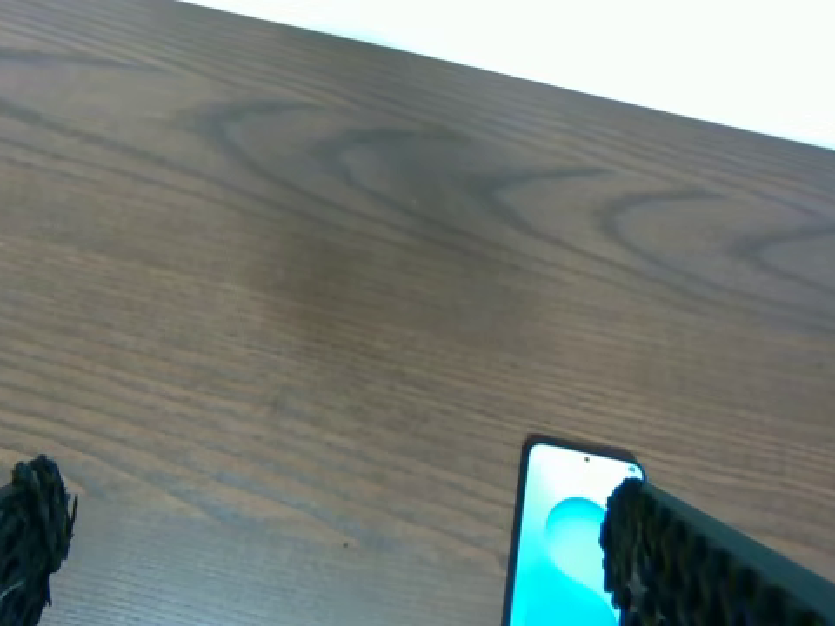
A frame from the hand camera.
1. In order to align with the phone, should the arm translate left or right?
Right.
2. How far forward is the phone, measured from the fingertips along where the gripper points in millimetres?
Roughly 193 mm.
